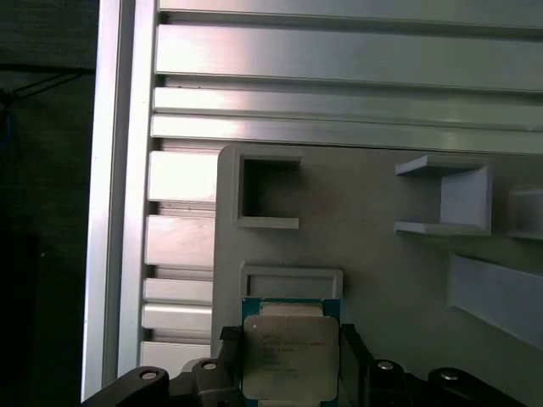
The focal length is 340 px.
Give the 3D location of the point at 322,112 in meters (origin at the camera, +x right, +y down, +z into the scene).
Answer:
(0.033, -0.059, 0.210)

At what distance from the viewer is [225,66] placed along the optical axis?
8.28 inches

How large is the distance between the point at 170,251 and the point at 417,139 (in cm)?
16.9

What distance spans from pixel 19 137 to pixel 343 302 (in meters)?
1.254

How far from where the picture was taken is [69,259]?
1063 mm

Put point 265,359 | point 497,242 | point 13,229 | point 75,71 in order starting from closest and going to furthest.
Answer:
1. point 265,359
2. point 497,242
3. point 75,71
4. point 13,229

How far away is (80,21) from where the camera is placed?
42.63 inches

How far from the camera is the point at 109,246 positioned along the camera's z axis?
0.211 m

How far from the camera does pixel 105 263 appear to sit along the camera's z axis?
211 millimetres

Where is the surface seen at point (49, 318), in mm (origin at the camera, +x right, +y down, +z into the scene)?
(-702, 355, 1062)

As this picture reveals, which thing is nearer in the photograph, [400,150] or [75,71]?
[400,150]

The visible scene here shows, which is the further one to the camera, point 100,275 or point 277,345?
point 100,275

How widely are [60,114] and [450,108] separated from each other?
47.08 inches

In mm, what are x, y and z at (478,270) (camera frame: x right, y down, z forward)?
(111, 33, 177)

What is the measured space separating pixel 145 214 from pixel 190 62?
0.100m

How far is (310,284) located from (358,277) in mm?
32

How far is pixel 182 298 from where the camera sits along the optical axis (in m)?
0.211

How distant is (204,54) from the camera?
211 mm

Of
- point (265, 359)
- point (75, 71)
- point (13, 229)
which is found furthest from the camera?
point (13, 229)

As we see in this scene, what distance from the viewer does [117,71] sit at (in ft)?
0.689

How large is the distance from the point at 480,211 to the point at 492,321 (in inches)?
2.16

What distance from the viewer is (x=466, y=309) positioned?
18.7 centimetres

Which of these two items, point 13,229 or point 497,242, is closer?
point 497,242
